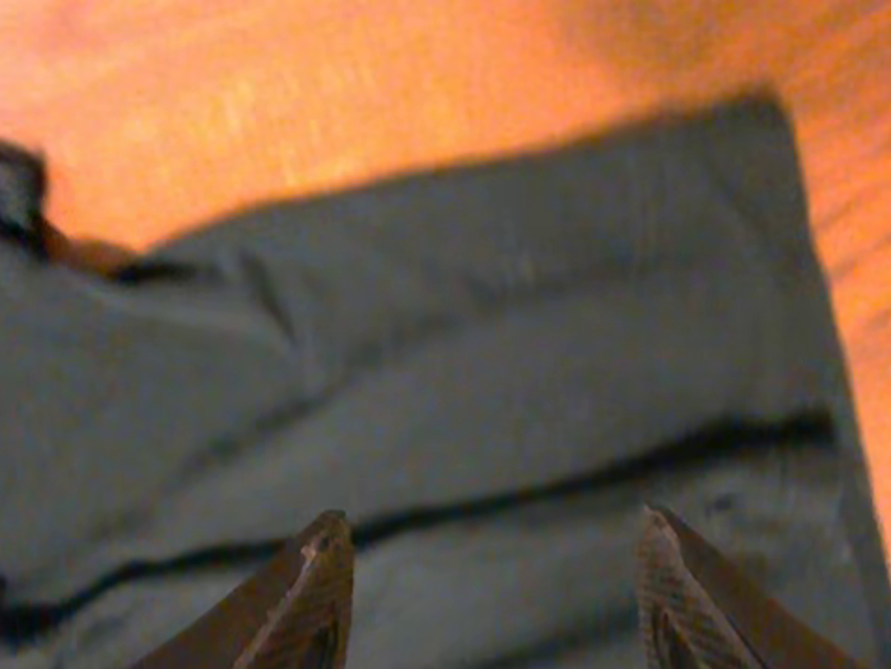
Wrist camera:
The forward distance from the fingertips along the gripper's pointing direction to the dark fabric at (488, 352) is 17 cm.
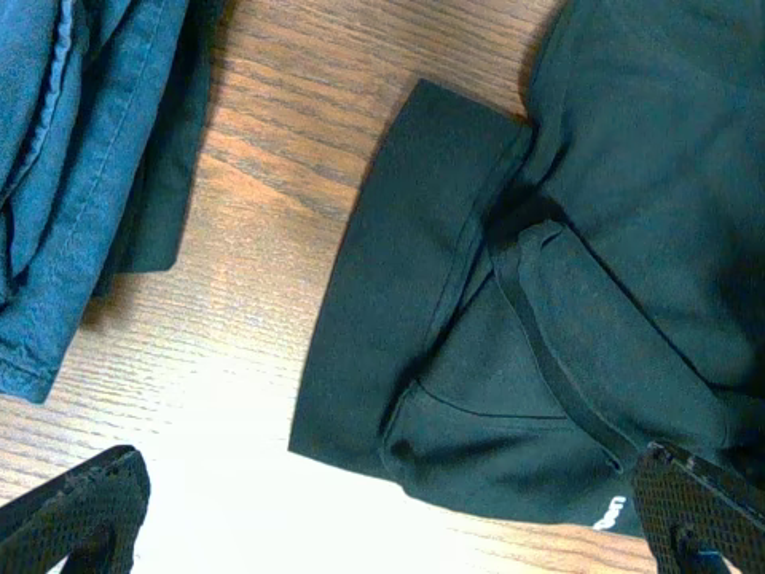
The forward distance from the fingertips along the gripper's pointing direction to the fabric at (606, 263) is 20 cm.
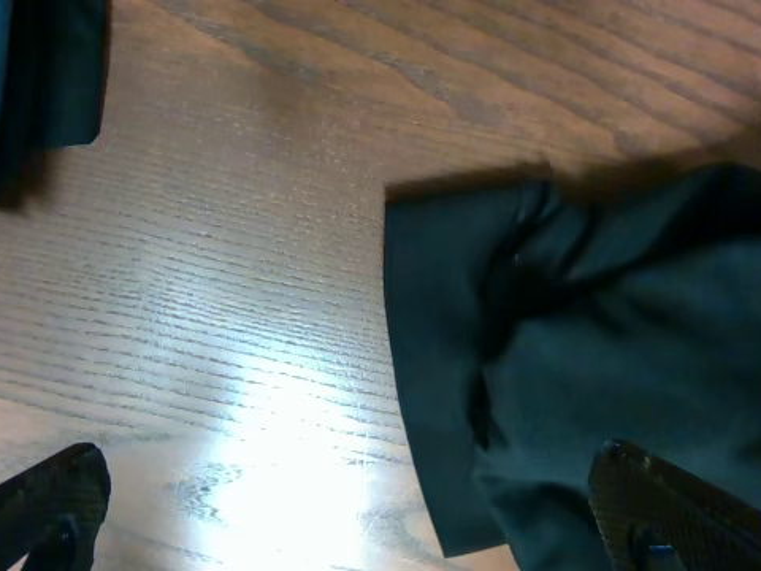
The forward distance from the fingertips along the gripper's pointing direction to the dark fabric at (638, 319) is 12 cm.
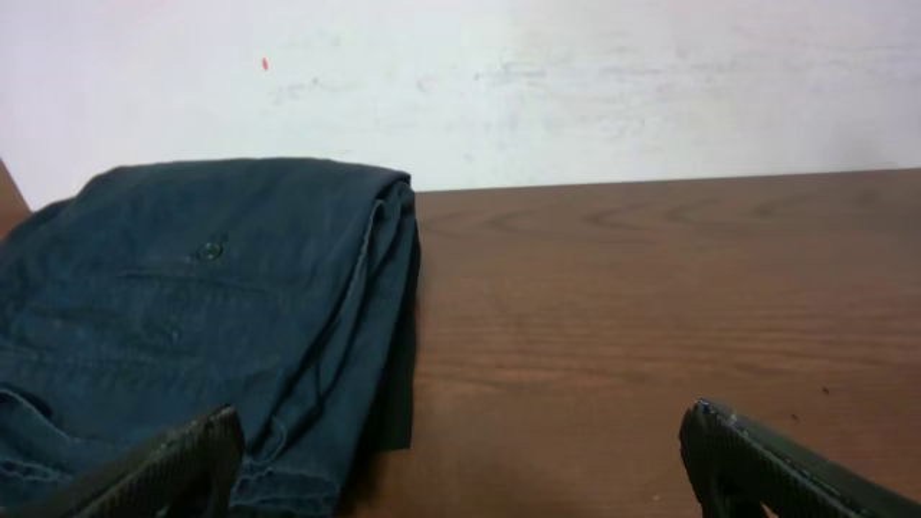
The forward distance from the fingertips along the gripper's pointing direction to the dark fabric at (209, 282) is 16 cm.
